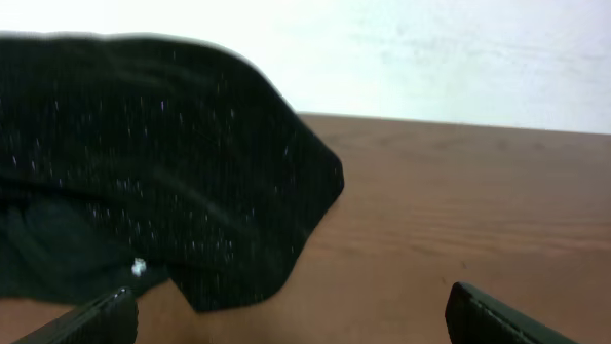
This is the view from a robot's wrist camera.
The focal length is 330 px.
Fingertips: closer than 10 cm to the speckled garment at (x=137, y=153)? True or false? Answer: False
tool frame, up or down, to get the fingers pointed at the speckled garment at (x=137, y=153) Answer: Down
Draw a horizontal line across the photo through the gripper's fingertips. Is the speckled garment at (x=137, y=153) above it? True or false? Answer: True
